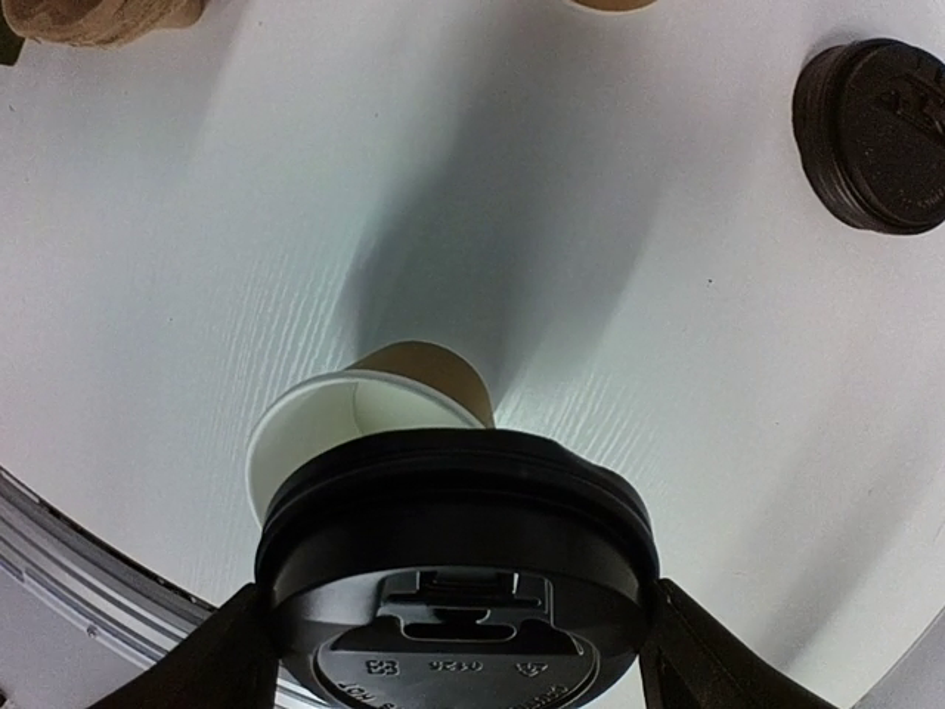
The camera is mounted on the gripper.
<question>What left-right and up-down translation of the end effector aligns it with the round black domed lid at (458, 569), leaving depth alone, in meters? Round it. Just the number. Use signs: + is right and down.</question>
<answer>(+0.00, -0.03)</answer>
<question>The round black domed lid at (458, 569) is how far from the camera, in meters? Round it. Just the number.</question>
<answer>0.07</answer>
